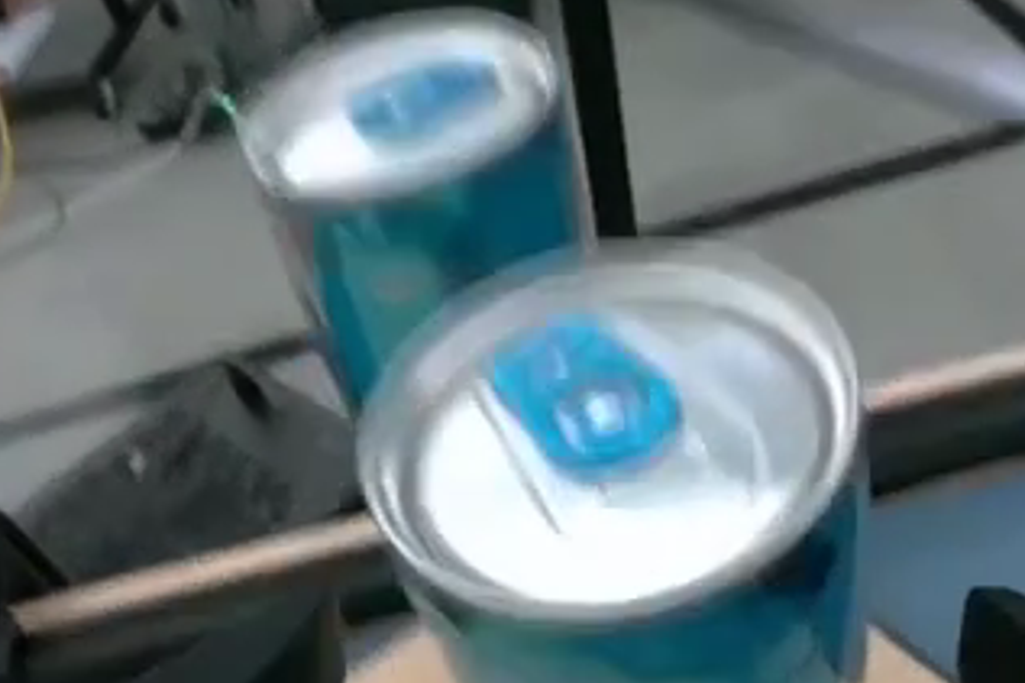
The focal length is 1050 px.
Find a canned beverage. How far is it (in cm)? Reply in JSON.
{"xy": [615, 415], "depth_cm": 11.2}
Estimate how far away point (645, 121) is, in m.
2.201
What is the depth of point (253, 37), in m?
2.839
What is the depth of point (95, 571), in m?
0.749
